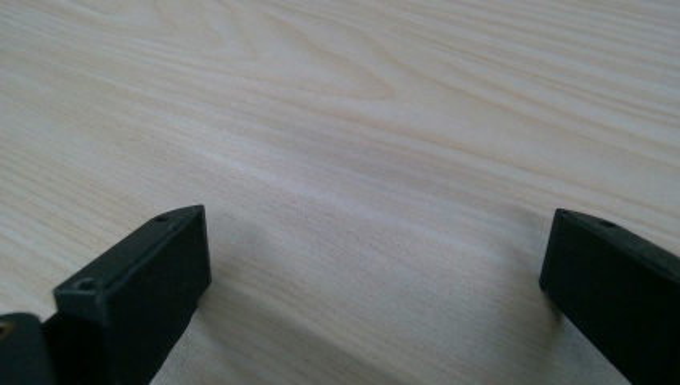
Which is farther out, the surface at 201,289 or the surface at 36,177?
Answer:
The surface at 36,177.
quick q: the surface at 566,275 under 130mm from the cam? (Y/N)
Answer:
Y.
How far is the surface at 387,185 from me, looking through this camera? No need to be exact.
Answer:
111mm.
how about the surface at 465,149, is it farther than 210mm from the camera
(Y/N)
Answer:
N.
What depth would a depth sensor at the camera report for the surface at 462,151? No need to be exact.
Answer:
116mm.
Tell me the distance from the camera to the surface at 464,279. No need to be exact.
Answer:
97mm.
